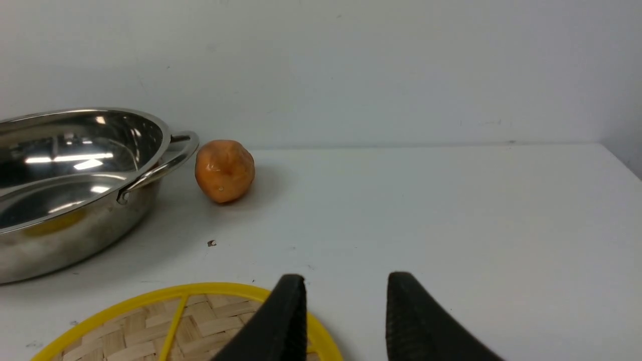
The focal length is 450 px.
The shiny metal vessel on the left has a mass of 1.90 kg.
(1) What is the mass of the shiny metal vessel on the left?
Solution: 1.90 kg
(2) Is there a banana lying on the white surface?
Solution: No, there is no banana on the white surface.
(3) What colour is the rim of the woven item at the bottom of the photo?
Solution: Yellow
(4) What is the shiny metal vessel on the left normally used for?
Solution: Holding or preparing food
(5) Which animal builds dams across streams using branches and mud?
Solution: The beaver builds dams from branches and mud.
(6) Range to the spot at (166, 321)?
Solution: About 30.3 centimeters.
